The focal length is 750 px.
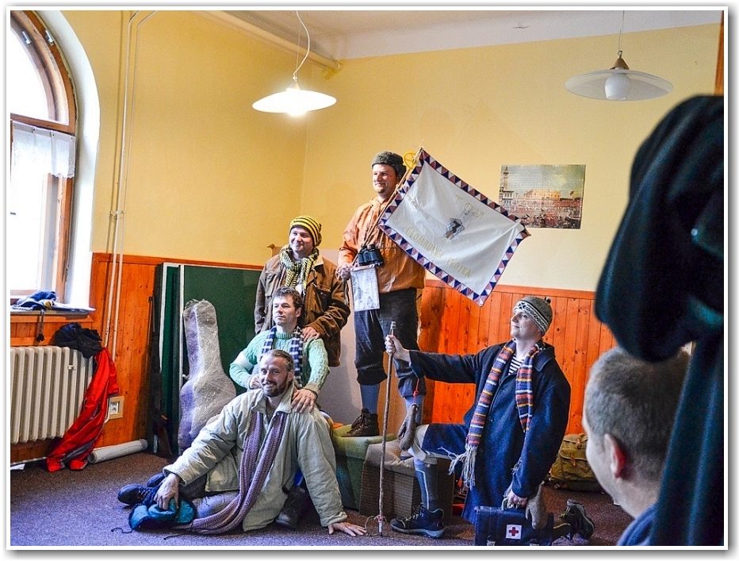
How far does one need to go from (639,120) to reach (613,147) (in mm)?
169

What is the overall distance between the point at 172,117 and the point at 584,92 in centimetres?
167

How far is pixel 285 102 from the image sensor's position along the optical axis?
2.94m

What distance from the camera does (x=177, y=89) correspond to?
3125mm

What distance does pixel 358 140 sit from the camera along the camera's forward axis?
297 cm

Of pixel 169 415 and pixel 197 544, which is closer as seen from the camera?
pixel 197 544

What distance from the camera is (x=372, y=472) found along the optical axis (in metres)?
2.69

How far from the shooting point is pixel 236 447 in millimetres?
2621

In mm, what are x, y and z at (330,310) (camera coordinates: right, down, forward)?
(-156, 120, 2963)

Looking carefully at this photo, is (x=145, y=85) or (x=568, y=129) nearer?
(x=568, y=129)

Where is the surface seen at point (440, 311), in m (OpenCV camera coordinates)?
(0.28, 0.12, 2.99)

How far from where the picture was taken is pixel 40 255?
298 centimetres

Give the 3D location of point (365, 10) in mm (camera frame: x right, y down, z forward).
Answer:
(-13, -829, 2291)

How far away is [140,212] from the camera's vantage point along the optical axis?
3158 millimetres

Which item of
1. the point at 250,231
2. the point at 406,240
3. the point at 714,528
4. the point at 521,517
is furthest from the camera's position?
the point at 250,231

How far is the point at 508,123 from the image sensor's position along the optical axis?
278 cm

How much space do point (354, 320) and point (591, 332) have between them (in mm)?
876

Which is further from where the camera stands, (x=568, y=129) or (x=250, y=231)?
(x=250, y=231)

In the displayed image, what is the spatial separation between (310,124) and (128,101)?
77 cm

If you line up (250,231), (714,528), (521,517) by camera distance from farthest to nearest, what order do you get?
(250,231)
(521,517)
(714,528)

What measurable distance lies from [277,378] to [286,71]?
1.24 metres

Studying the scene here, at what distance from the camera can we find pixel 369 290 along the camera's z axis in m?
2.81

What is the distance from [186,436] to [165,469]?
1.91 feet
